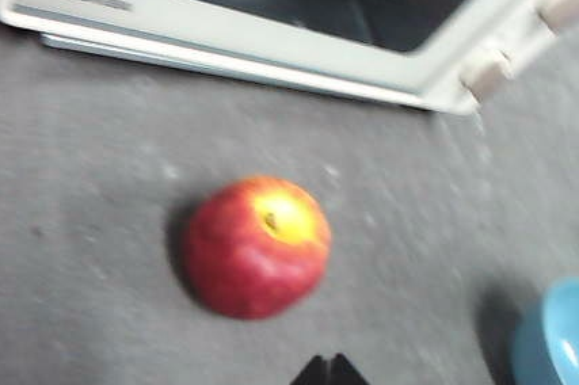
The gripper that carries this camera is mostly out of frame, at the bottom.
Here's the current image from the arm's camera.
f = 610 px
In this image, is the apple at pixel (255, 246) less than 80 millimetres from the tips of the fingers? no
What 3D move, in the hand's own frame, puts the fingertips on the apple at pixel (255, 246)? left 37 millimetres, then down 43 millimetres, then forward 167 millimetres
